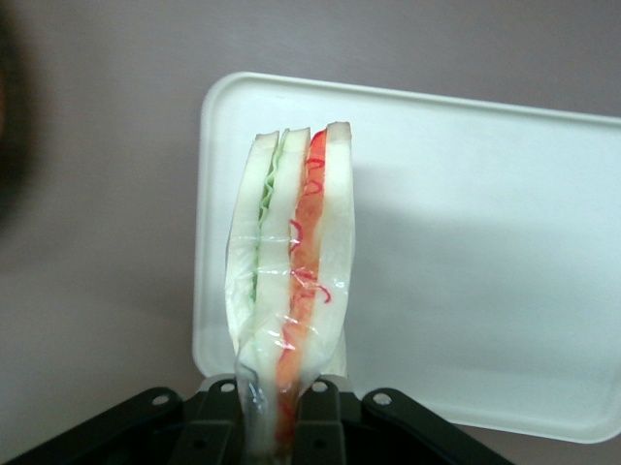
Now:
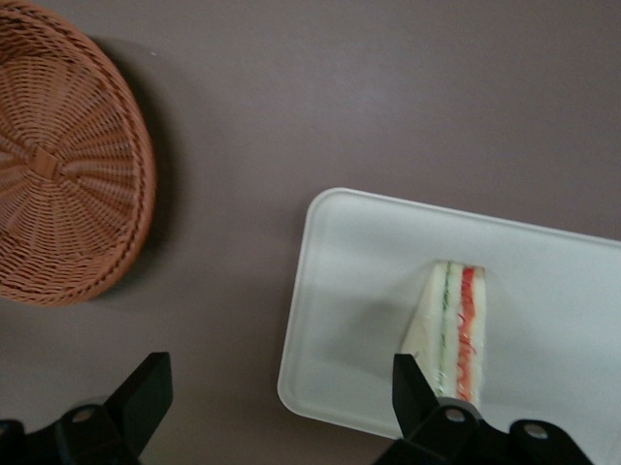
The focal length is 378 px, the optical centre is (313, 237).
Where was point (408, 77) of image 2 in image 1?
out of view
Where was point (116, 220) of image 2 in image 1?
out of view
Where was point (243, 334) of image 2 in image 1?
[146, 288]
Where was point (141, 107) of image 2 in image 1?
out of view
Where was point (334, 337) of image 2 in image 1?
hidden
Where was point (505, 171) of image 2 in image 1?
[456, 32]
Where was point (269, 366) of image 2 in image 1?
[184, 326]
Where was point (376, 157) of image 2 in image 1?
[287, 27]
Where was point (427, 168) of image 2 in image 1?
[355, 36]
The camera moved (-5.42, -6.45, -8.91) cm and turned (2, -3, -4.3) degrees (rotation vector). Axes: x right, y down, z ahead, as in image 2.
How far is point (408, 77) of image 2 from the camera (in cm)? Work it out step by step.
Match in image 1: out of view, so can't triangulate
Estimated depth ≈ 34.1 cm
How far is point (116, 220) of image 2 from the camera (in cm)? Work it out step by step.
Match in image 1: out of view, so can't triangulate
Estimated depth ≈ 40.3 cm
